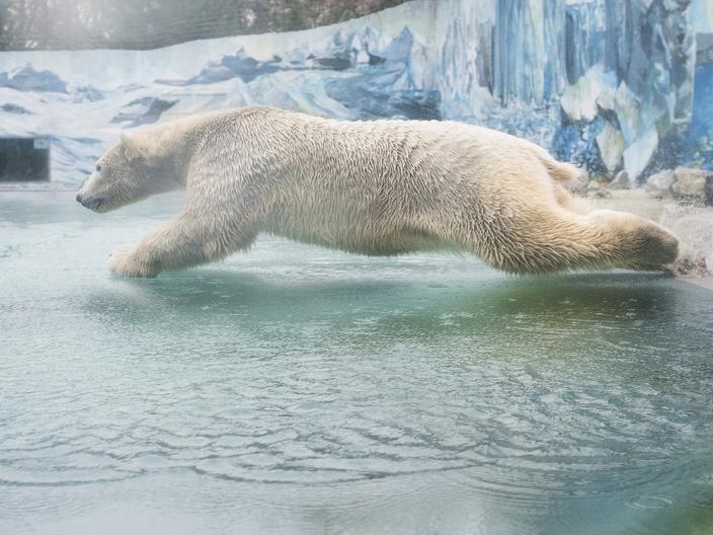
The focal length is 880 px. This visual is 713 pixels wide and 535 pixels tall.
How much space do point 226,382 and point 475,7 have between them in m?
10.1

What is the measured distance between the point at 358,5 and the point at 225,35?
236 centimetres

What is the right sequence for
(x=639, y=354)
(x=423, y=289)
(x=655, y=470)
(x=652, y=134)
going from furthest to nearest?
(x=652, y=134), (x=423, y=289), (x=639, y=354), (x=655, y=470)

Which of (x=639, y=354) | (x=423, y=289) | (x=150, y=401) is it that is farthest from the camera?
(x=423, y=289)

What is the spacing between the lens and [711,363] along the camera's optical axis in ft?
7.67

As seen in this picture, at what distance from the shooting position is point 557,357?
8.00 feet

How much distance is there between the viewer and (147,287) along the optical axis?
3950mm

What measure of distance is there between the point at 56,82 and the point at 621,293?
13.5 meters

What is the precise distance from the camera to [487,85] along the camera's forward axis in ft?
36.4

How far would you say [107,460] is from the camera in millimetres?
1664

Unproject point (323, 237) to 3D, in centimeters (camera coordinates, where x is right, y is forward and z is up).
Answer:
(-15, 396, 13)

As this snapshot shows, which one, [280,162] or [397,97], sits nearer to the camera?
[280,162]

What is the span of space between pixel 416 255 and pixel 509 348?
8.36ft

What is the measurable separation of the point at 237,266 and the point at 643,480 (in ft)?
11.3

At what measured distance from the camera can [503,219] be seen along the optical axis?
3377mm

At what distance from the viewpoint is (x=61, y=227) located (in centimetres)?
715

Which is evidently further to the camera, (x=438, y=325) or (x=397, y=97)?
(x=397, y=97)

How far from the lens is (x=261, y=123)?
4093mm

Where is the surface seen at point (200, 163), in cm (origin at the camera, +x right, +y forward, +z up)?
(-73, 413, 49)

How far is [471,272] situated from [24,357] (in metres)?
2.32

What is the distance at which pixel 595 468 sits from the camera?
5.14 ft

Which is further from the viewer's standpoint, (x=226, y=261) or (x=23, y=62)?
(x=23, y=62)

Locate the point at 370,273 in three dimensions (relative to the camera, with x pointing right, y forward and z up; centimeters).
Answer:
(7, 436, -3)
